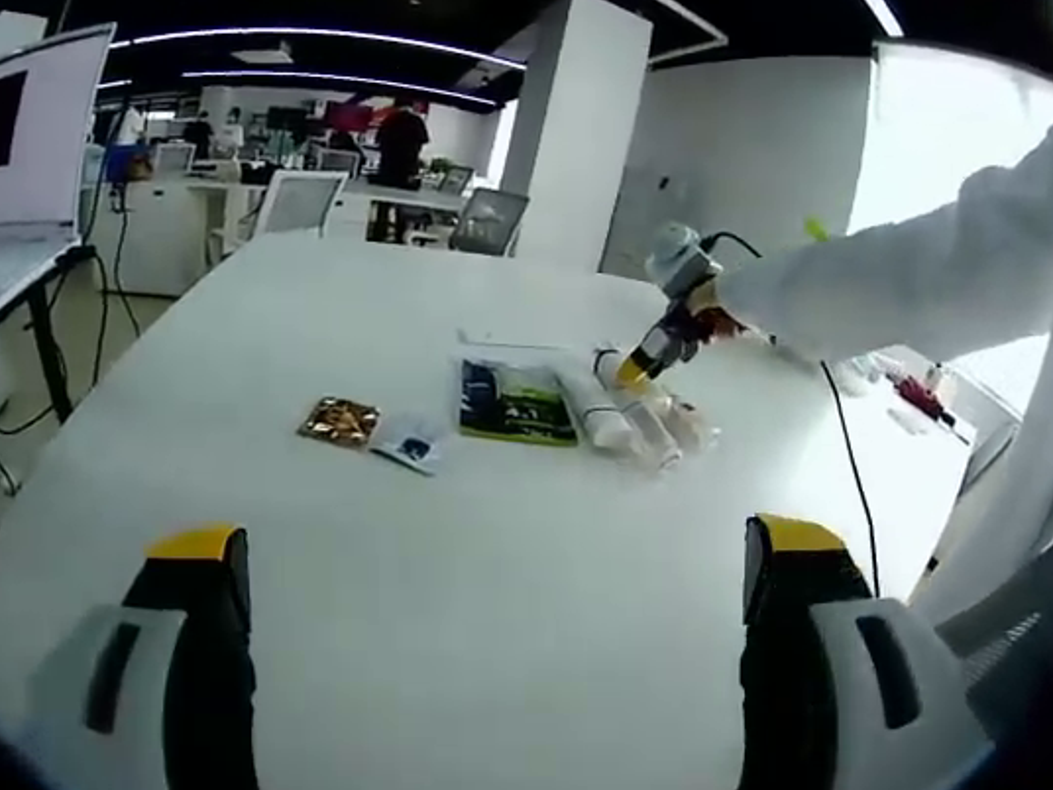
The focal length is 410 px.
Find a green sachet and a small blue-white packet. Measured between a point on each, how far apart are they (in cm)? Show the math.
Green sachet: at (517, 403), depth ~ 44.4 cm
Small blue-white packet: at (409, 443), depth ~ 34.8 cm
Difference in the image plane ~ 10.0 cm
Depth difference = 44.4 - 34.8 = 9.6 cm
Straight-line distance = sqrt(difference in the image plane**2 + depth difference**2) = sqrt(10.0**2 + 9.6**2) = 13.9 cm
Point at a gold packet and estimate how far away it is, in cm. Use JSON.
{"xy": [338, 423], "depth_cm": 34.8}
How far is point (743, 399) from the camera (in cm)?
58.2
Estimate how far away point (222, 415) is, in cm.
31.2
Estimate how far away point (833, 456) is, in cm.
44.7
